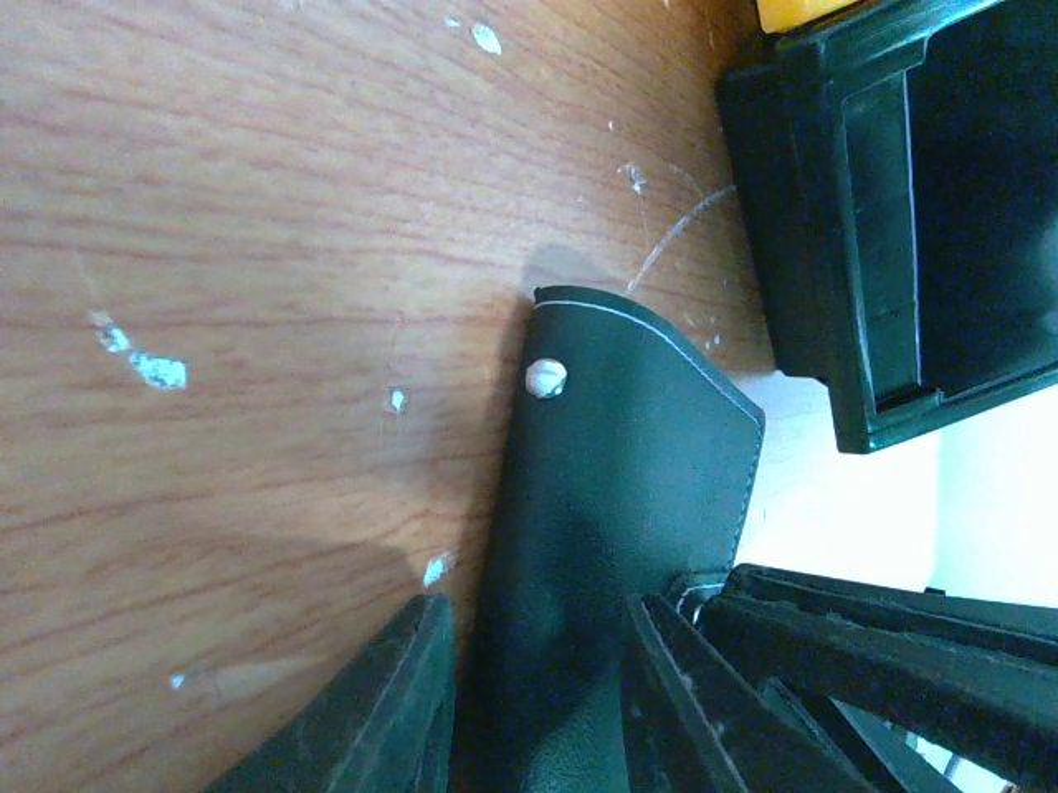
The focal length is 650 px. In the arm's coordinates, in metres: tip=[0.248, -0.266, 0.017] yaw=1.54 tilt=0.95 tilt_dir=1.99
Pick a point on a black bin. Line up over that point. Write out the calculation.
Black bin: at (890, 128)
Spot straight below the gripper: (516, 629)
Error right in the picture ≈ 0.094 m
Error up in the picture ≈ 0.091 m
Picture right, in the arm's axes = (cos(yaw), sin(yaw)) = (cos(1.54), sin(1.54)) = (0.031, 1.000)
Picture up, in the arm's axes = (-sin(yaw), cos(yaw)) = (-1.000, 0.031)
Move = error right × picture right + error up × picture up = 0.094 × (0.031, 1.000) + 0.091 × (-1.000, 0.031) = (-0.088, 0.097) m
New position = tip + move = (0.248, -0.266) + (-0.088, 0.097) = (0.160, -0.169) m
Length of the move = √((-0.088)² + 0.097²) = 0.131 m
Already lined up (within 0.02 m)? 0.131 ≥ 0.02, so no
